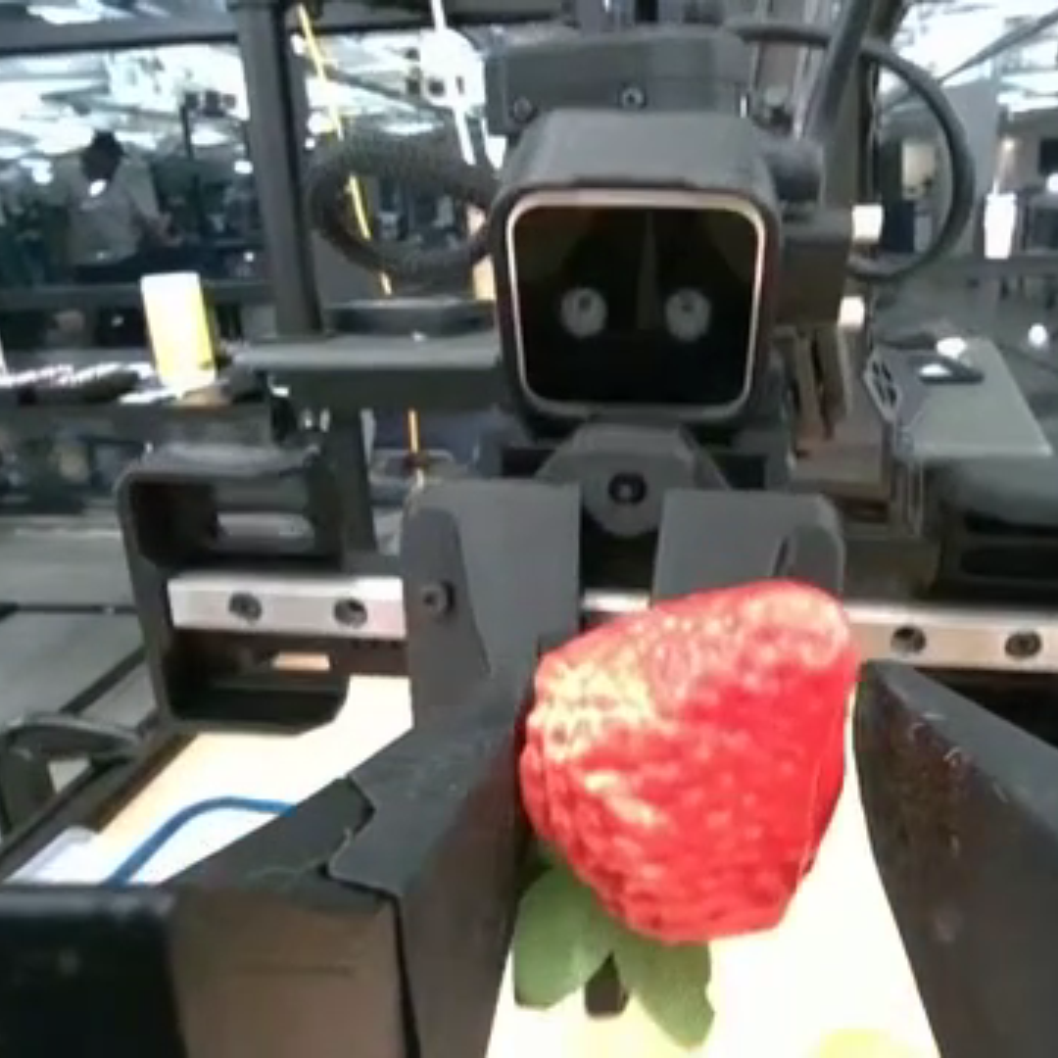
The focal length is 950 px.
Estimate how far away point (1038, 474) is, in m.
0.165
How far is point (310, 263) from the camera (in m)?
1.027
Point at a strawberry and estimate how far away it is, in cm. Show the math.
Location: (692, 756)
Edges: (656, 938), (707, 589)
Size in pixels = sqrt((707 - 656)^2 + (938 - 589)^2) = 353 px
Real size: about 3.4 cm
Depth = focal length * real size / size in pixels = 950 * 3.4 / 353 = 9.2 cm
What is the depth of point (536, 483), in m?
0.151
